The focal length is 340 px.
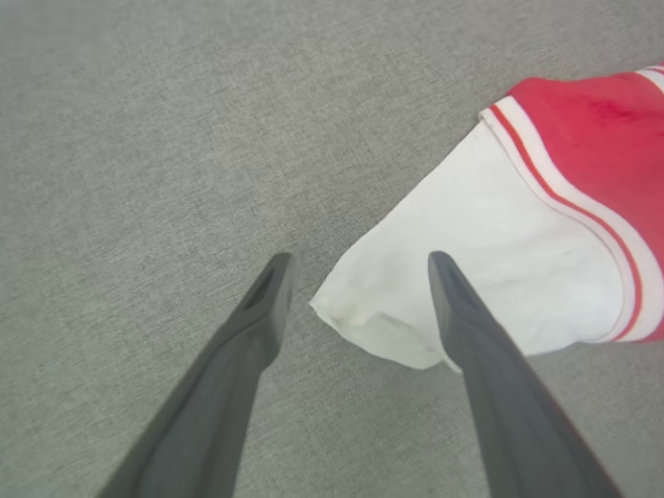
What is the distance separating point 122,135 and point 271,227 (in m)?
0.093

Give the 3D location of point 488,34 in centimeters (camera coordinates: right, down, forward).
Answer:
(8.8, -12.2, 17.5)

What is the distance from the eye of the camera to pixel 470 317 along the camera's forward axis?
75mm

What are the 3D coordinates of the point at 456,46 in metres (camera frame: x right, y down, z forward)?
(0.068, -0.112, 0.175)

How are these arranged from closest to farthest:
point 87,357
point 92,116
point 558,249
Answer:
point 558,249 < point 87,357 < point 92,116

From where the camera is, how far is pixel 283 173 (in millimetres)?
169

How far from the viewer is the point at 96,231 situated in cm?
17.3

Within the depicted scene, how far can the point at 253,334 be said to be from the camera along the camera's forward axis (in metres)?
0.080

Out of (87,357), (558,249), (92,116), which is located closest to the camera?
(558,249)

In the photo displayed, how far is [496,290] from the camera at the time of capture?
139mm

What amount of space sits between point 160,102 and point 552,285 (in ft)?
0.690

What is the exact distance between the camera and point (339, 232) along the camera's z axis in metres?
0.163

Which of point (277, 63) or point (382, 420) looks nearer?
point (382, 420)

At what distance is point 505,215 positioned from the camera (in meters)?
0.152

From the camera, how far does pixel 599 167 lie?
146 millimetres

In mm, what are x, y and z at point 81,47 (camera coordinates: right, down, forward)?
(-142, -114, 198)

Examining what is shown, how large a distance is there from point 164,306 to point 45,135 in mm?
115

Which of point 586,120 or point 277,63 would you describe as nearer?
point 586,120

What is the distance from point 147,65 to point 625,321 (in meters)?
0.265

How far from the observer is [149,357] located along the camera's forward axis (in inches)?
6.32

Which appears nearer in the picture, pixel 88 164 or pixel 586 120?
pixel 586 120

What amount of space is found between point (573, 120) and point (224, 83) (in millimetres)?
177

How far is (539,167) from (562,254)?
44 millimetres
